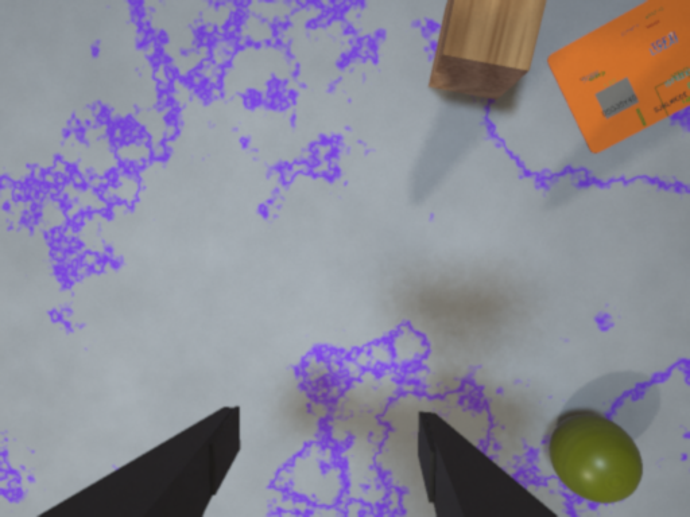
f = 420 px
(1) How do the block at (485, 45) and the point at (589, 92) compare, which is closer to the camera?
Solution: the block at (485, 45)
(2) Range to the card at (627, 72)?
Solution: 20.6 cm
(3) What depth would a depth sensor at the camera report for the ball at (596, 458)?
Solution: 19.2 cm
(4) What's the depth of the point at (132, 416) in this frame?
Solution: 24.3 cm
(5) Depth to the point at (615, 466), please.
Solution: 19.0 cm
